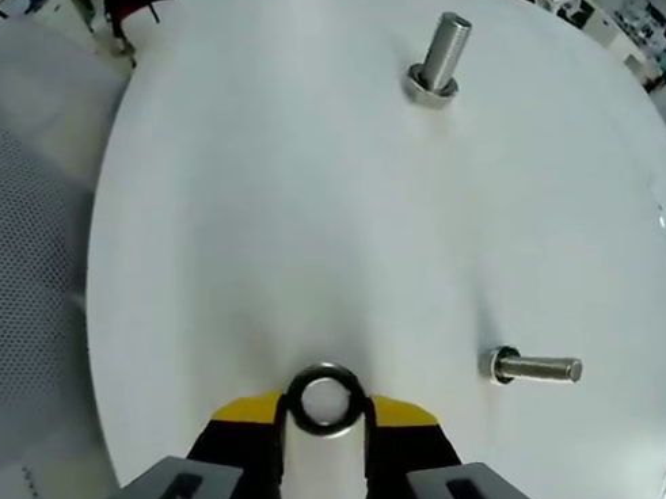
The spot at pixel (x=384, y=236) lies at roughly 0.14 meters from the camera.
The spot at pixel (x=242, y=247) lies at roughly 0.13 meters from the camera.
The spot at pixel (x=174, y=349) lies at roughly 0.12 meters from the camera.
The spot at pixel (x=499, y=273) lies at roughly 0.14 meters from the camera.
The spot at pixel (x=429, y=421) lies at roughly 0.08 meters from the camera.
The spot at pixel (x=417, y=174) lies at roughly 0.15 meters from the camera.
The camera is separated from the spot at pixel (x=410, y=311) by 0.13 meters.
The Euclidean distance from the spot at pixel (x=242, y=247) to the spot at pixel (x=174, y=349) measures 0.06 meters.
